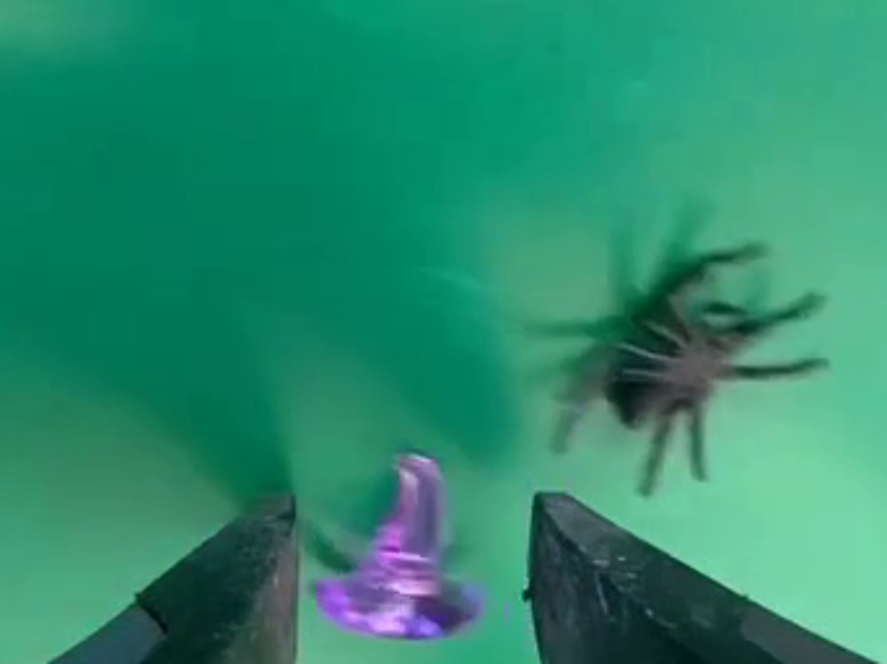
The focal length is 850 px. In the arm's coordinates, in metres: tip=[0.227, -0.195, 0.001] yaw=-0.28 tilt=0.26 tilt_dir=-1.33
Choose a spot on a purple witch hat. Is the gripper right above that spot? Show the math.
Purple witch hat: at (400, 558)
Spot straight below the gripper: (423, 502)
Offset right in the image ≈ -0.004 m
Offset up in the image ≈ -0.009 m
Image right, in the arm's axes = (cos(yaw), sin(yaw)) = (cos(-0.28), sin(-0.28)) = (0.961, -0.276)
Image up, in the arm's axes = (-sin(yaw), cos(yaw)) = (0.276, 0.961)
Move = offset right × image right + offset up × image up = -0.004 × (0.961, -0.276) + (-0.009) × (0.276, 0.961) = (-0.006, -0.008) m
Target = tip + move = (0.227, -0.195) + (-0.006, -0.008) = (0.221, -0.203) m
Length of the move = √((-0.006)² + (-0.008)²) = 0.010 m
Lined up (within 0.02 m)? 0.010 < 0.02, so yes
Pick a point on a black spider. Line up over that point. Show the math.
Black spider: at (667, 361)
Spot straight below the gripper: (423, 502)
Offset right in the image ≈ 0.031 m
Offset up in the image ≈ 0.019 m
Image right, in the arm's axes = (cos(yaw), sin(yaw)) = (cos(-0.28), sin(-0.28)) = (0.961, -0.276)
Image up, in the arm's axes = (-sin(yaw), cos(yaw)) = (0.276, 0.961)
Move = offset right × image right + offset up × image up = 0.031 × (0.961, -0.276) + 0.019 × (0.276, 0.961) = (0.035, 0.010) m
Target = tip + move = (0.227, -0.195) + (0.035, 0.010) = (0.262, -0.185) m
Length of the move = √(0.035² + 0.010²) = 0.036 m
Lined up to begin with (within 0.02 m)? 0.036 ≥ 0.02, so no
